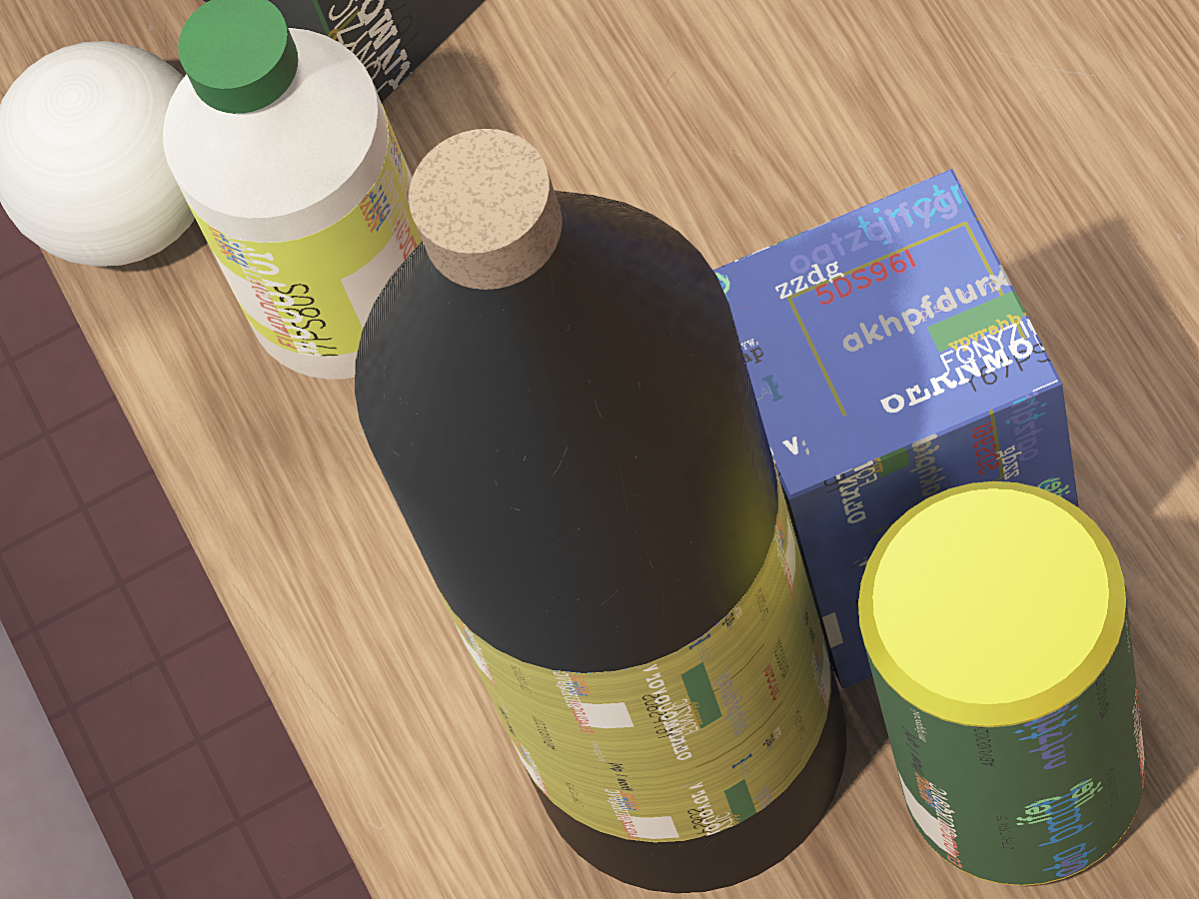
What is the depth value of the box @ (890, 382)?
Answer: 101.8 centimeters
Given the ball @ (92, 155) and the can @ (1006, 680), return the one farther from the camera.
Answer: The ball
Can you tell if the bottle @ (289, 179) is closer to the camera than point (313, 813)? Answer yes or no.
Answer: Yes
